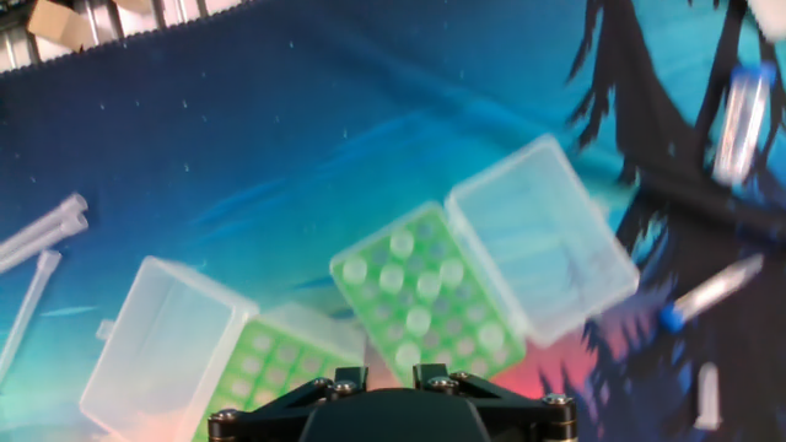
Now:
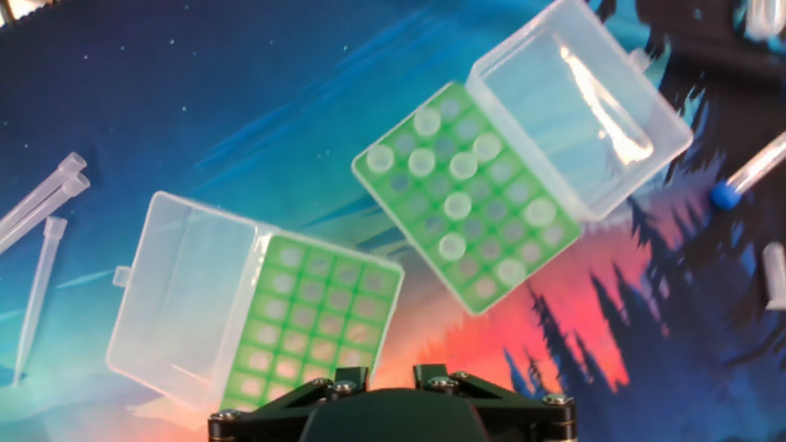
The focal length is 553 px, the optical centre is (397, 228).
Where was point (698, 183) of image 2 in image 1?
[649, 302]
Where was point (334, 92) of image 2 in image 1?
[328, 171]
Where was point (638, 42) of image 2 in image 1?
[610, 173]
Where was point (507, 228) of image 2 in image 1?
[460, 344]
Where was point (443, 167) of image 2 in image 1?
[411, 283]
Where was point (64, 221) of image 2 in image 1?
[58, 255]
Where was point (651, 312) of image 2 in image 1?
[590, 413]
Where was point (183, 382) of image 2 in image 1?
[149, 421]
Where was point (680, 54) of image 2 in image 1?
[648, 189]
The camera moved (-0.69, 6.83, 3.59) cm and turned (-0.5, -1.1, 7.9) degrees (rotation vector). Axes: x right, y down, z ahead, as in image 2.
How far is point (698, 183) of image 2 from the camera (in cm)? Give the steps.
Match in image 1: (649, 302)
Lens distortion: small
With the camera's turn undone = (649, 302) rotated by (0.5, 1.1, -7.9) degrees = (669, 261)
Shift in y = 261 − 183 = 78 px
Pixels from centre = 261 − 228 = 33 px
Depth = (focal length × move down − pixels from centre × move ahead) ÷ shift = (553 × 6.83 − 33 × 3.59) ÷ 78 = (3776.99 − 118.47) ÷ 78 = 3658.52 ÷ 78 = 46.9 cm
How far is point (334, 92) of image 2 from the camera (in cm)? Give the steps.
Match in image 1: (328, 171)
Lens distortion: small
With the camera's turn undone = (328, 171) rotated by (0.5, 1.1, -7.9) degrees = (331, 176)
Shift in y = 176 − 92 = 84 px
Pixels from centre = 176 − 228 = -52 px
Depth = (focal length × move down − pixels from centre × move ahead) ÷ shift = (553 × 6.83 − (-52) × 3.59) ÷ 84 = (3776.99 − (-186.68)) ÷ 84 = 3963.67 ÷ 84 = 47.2 cm
